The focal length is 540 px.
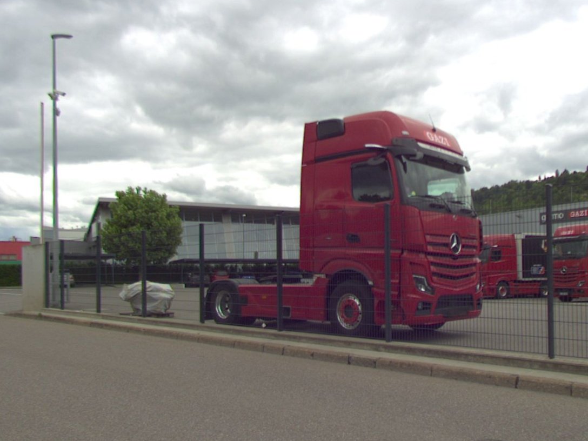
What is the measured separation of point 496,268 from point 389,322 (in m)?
1.93

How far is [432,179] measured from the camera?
1070 cm

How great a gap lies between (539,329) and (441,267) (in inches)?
134

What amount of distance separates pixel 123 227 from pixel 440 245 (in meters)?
44.7

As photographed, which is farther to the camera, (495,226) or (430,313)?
(430,313)

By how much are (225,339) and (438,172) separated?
17.0 feet

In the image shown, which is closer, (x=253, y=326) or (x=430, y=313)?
(x=430, y=313)

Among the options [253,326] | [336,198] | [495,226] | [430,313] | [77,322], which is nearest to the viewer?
[495,226]

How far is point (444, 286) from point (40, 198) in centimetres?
1577

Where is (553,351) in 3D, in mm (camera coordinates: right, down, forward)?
(3723, 1817, 7307)

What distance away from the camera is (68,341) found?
1117cm

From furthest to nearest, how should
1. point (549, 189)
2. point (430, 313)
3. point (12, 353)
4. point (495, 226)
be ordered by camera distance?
point (12, 353), point (430, 313), point (495, 226), point (549, 189)

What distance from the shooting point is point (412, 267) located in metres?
8.30

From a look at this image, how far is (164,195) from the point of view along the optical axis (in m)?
53.1

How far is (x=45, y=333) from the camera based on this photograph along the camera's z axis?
42.5 feet

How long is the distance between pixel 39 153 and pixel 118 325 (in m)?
9.34

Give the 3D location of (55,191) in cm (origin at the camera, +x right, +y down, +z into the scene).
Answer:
(-802, -91, 1933)

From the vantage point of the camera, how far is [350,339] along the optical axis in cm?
843

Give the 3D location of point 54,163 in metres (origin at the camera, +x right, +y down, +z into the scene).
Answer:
(-8.05, -1.85, 19.40)

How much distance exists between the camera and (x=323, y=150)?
979cm

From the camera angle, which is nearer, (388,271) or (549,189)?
(549,189)

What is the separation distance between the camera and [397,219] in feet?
27.9

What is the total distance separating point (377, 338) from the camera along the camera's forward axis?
8301mm
